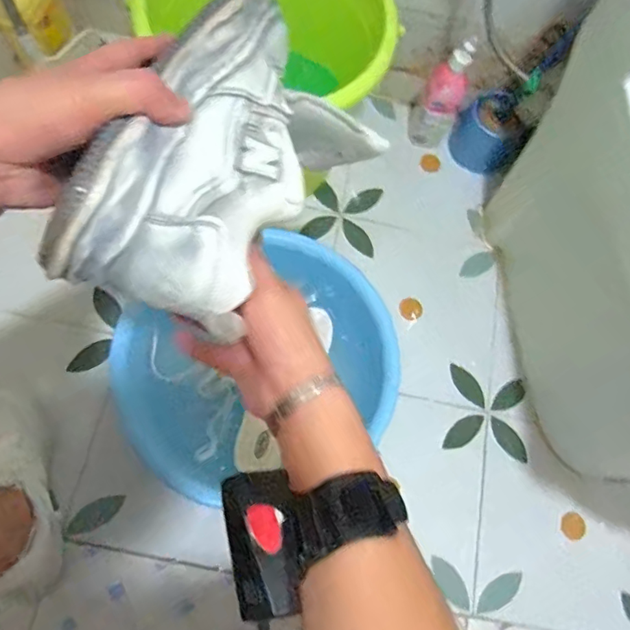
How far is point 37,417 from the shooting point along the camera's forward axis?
733 millimetres

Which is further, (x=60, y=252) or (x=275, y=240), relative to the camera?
(x=275, y=240)

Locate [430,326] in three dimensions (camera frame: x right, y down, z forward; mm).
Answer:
(201, 21, 879)

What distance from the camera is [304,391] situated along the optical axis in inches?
12.36

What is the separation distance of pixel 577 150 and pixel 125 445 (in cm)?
79.9

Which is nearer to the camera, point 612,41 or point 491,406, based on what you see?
point 612,41

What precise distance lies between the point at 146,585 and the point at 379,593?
22.35 inches

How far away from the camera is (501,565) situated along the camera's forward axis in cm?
77.1

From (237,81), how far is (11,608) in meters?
0.680

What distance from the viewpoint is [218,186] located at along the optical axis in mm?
307

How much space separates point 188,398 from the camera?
0.748 m

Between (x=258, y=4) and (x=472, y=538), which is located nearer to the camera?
(x=258, y=4)

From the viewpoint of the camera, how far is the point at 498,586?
76.1 cm

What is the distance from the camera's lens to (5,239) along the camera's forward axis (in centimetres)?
82.0

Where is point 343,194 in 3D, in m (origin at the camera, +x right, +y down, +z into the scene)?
(0.052, -0.221, 0.926)

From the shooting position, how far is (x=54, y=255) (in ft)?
0.887

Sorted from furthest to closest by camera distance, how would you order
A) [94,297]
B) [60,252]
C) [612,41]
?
1. [94,297]
2. [612,41]
3. [60,252]

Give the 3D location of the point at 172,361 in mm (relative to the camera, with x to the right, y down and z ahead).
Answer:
(-208, 68, 737)

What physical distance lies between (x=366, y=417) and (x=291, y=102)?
448 millimetres

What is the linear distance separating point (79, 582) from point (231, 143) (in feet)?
2.088

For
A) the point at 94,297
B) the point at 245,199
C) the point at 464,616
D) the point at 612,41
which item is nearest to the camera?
the point at 245,199

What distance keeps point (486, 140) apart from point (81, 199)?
2.758 ft

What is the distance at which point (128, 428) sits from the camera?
2.460ft
